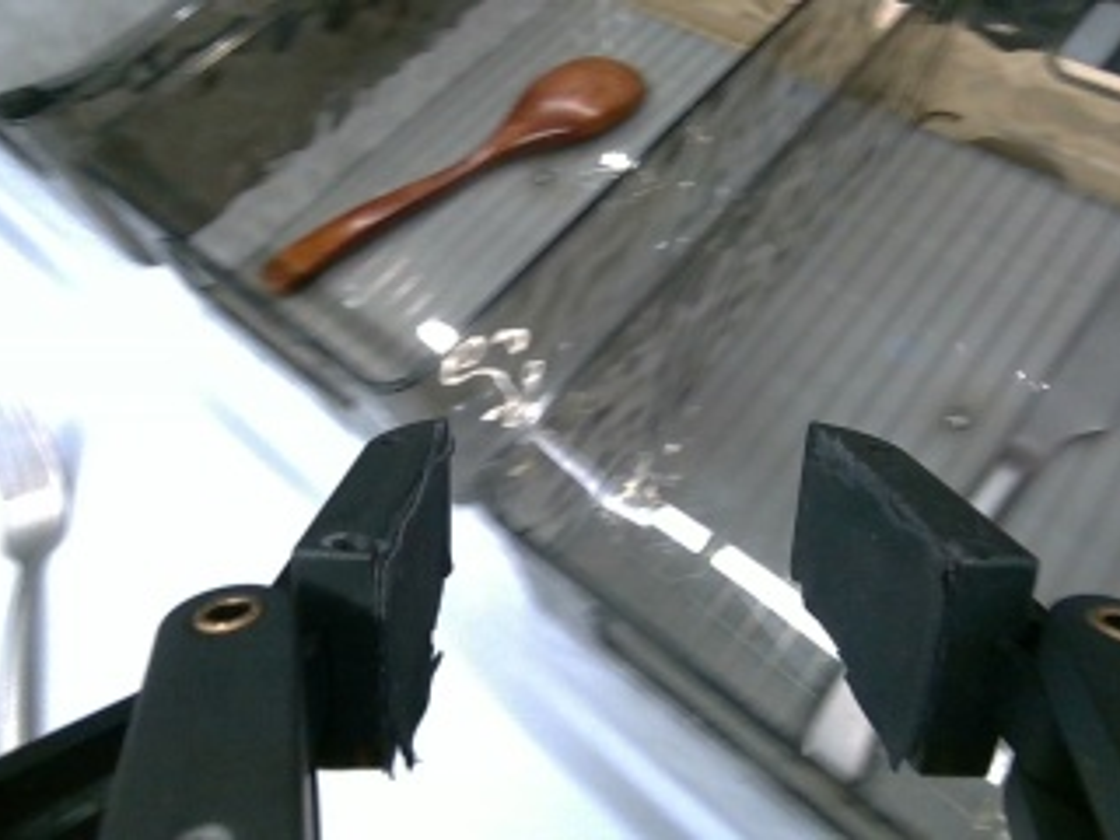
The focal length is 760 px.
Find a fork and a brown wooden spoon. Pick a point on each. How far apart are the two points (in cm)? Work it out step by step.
Fork: pixel (22, 446), depth ≈ 28.3 cm
Brown wooden spoon: pixel (582, 96), depth ≈ 31.4 cm
Offset across the image ≈ 25.6 cm
Depth offset = 31.4 - 28.3 = 3.1 cm
Total distance = √(offset across the image² + depth offset²) = √(25.6² + 3.1²) = 25.8 cm
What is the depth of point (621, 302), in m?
0.203
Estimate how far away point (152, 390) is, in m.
0.287
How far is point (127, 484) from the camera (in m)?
0.269
